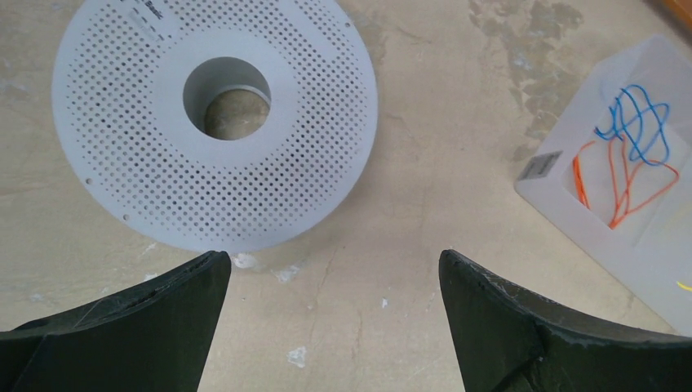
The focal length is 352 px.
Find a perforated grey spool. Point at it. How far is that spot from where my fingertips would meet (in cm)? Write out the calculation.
Where the fingertips would meet: at (332, 259), depth ≈ 14.8 cm
Perforated grey spool: at (302, 122), depth ≈ 23.1 cm
Ahead = object depth − fingertip depth = 23.1 − 14.8 = 8.3 cm
Right of the fingertips ≈ -2.4 cm
Down from the fingertips ≈ -7.5 cm
Total distance = √(ahead² + right² + down²) = √(8.3² + (-2.4)² + (-7.5)²) = 11.4 cm
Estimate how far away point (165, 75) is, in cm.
21.6
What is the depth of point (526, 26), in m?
0.34
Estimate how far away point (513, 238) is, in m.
0.33
